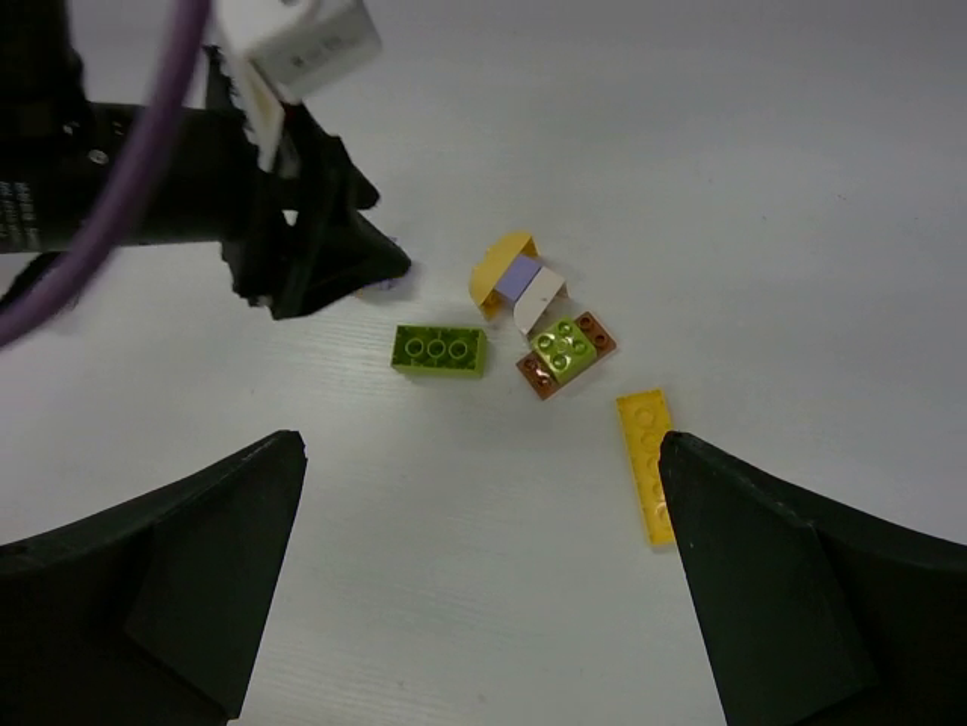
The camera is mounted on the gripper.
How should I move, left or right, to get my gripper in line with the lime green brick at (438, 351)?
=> left
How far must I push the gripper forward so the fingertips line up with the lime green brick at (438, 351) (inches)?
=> 8
